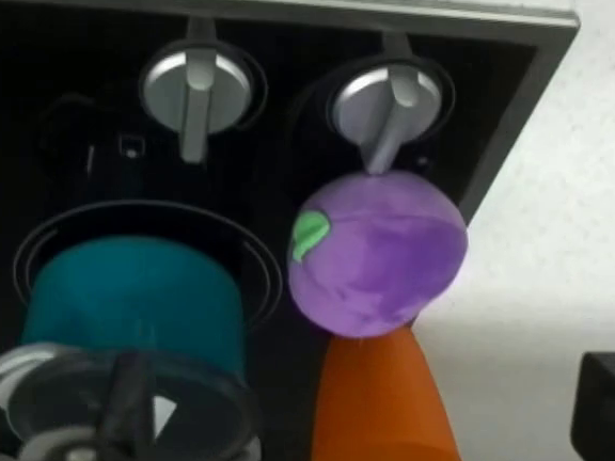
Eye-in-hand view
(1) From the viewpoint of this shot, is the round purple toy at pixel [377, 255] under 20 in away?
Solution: Yes.
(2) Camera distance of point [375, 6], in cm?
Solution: Roughly 29.7 cm.
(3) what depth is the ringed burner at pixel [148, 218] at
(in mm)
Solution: Roughly 369 mm.
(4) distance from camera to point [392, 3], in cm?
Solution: Roughly 29.9 cm.
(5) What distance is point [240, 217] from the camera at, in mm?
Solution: Roughly 372 mm.
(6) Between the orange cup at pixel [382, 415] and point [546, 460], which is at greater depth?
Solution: Point [546, 460].
